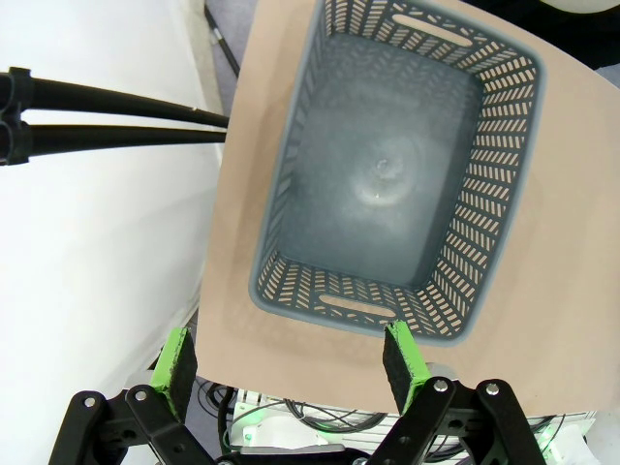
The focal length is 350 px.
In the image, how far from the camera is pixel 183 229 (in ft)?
3.073

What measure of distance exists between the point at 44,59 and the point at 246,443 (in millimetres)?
847

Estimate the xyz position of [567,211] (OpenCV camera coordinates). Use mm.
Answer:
(373, -34, 414)

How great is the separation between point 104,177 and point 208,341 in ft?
1.267

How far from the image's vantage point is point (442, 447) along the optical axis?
0.690 m

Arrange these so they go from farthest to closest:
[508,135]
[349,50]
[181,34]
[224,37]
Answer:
[224,37], [181,34], [349,50], [508,135]

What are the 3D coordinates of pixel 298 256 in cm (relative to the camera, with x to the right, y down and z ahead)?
(-1.4, 2.6, 43.2)

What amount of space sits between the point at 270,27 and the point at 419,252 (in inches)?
13.07

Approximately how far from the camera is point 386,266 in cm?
43.5

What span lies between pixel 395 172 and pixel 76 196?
1.706ft

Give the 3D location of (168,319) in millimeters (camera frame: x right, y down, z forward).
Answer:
(-353, 209, 809)

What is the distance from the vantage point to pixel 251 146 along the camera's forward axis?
1.327 feet

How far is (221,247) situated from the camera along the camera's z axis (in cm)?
43.7

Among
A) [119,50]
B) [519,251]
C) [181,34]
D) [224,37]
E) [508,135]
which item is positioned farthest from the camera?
[224,37]

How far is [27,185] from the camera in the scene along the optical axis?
40.4 centimetres

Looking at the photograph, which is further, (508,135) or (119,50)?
(119,50)

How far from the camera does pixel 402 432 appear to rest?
0.258ft

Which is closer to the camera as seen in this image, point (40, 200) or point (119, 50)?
point (40, 200)

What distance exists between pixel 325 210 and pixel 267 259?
4.27 inches

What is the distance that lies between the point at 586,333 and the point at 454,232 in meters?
0.371

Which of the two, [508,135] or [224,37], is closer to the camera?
[508,135]

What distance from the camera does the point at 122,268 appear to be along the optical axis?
0.650m

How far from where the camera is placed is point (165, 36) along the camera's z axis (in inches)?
36.51
